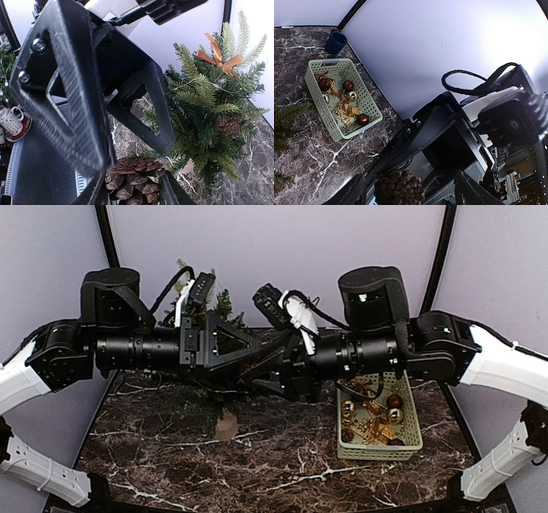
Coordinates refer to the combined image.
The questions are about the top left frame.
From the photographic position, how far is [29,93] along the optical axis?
0.222 ft

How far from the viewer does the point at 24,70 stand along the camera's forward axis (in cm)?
6.3

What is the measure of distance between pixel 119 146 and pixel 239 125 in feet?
1.354

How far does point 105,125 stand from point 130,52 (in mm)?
81

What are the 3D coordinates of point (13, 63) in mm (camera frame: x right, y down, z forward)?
(-503, -165, 456)

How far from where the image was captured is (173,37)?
63.4 centimetres

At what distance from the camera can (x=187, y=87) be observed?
7.01 inches

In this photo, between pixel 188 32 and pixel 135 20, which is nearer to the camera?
pixel 135 20

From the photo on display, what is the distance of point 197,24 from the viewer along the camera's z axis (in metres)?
0.605

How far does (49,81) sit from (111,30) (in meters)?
0.052

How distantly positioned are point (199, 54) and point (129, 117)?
0.141 metres

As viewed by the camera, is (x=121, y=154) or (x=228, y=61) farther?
(x=121, y=154)

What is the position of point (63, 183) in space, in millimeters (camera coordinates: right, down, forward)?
(-241, 281, 420)

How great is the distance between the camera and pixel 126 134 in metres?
0.549

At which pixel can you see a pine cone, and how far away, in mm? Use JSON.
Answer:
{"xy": [135, 177], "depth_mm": 79}

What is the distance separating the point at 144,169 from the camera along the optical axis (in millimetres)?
87

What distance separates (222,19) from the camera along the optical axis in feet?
1.981

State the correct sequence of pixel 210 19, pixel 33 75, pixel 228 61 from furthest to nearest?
pixel 210 19
pixel 228 61
pixel 33 75
